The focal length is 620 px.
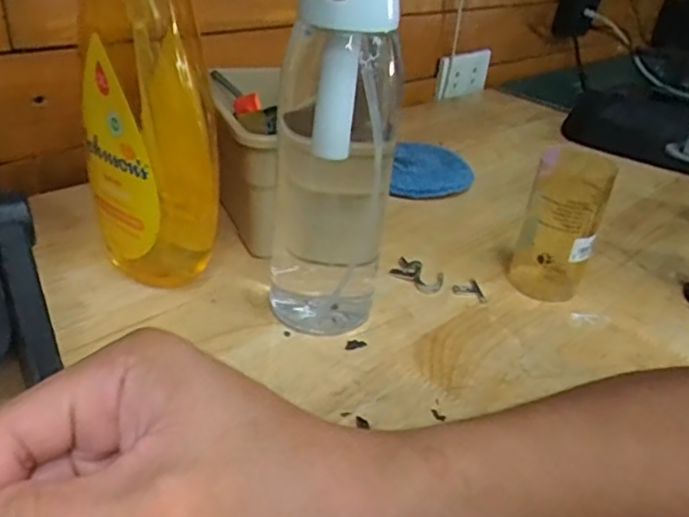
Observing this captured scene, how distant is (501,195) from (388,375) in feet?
0.943

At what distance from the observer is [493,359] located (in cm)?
37.7

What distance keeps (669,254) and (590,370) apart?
0.192 meters

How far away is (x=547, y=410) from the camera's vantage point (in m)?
0.239

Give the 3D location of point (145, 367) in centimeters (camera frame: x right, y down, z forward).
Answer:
(-5.9, 3.3, 18.3)

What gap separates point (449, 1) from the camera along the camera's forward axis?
2.696 feet

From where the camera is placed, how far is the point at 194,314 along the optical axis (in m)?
0.389

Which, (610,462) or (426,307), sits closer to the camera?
(610,462)

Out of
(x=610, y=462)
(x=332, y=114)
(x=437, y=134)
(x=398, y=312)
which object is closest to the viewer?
(x=610, y=462)

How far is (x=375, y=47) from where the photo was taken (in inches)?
12.21

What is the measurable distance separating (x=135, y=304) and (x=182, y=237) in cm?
5.2

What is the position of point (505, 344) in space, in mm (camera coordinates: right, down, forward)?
(102, 55, 392)

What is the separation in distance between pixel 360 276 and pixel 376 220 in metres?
0.038

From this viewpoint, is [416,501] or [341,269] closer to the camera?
[416,501]

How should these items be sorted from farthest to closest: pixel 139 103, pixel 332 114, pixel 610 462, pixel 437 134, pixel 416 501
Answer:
pixel 437 134, pixel 139 103, pixel 332 114, pixel 610 462, pixel 416 501

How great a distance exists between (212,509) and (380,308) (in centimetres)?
26.2

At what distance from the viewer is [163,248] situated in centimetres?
40.4

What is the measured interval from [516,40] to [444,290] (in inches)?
27.72

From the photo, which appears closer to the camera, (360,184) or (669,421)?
(669,421)

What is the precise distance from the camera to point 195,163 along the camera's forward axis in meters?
0.389

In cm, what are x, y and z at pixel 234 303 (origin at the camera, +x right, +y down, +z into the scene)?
(-7.2, 2.9, 40.2)

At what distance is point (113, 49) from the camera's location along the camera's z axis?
0.353m

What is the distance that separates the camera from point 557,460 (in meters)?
0.229
